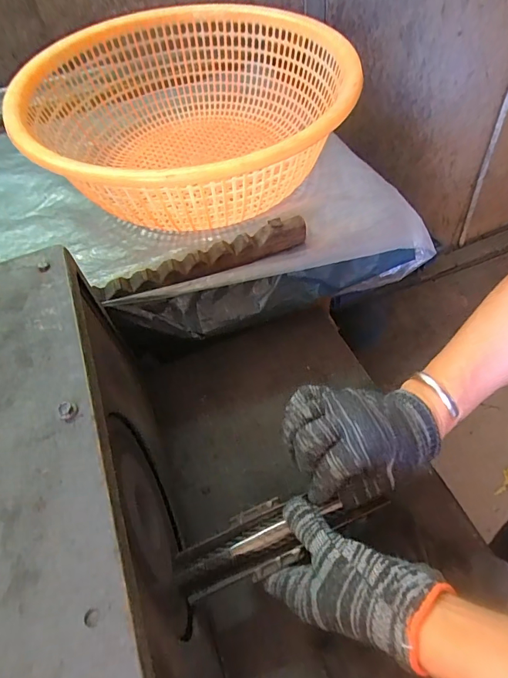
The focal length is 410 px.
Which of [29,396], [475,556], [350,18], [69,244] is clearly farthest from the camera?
[350,18]

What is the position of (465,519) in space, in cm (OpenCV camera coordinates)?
(21.2, 18.0, 40.5)

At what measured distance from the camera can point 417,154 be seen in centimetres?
117.2

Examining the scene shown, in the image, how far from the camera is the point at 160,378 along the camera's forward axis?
528 mm

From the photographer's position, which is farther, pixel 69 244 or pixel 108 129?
pixel 108 129

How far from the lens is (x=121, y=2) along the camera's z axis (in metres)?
0.710

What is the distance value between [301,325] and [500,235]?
1.425 metres

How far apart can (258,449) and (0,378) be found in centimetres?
27.6

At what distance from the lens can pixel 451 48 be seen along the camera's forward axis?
0.968 m

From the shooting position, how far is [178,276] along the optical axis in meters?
0.442

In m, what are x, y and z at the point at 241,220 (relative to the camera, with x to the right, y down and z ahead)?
(-0.015, -0.144, 0.490)

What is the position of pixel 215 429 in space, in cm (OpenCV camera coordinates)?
(-4.5, 10.6, 48.3)

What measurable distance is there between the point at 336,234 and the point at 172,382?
27.7 centimetres

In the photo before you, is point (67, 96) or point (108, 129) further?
point (108, 129)

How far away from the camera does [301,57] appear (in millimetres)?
561

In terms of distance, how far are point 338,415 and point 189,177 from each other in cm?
25.0

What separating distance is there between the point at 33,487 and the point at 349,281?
1.269 feet

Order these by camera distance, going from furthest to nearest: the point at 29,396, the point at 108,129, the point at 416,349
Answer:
the point at 416,349, the point at 108,129, the point at 29,396

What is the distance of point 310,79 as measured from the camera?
0.558m

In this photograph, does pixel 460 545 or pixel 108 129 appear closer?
pixel 460 545

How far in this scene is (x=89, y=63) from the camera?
0.555m

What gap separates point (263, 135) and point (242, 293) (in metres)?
0.291

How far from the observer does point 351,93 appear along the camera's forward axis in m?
0.424
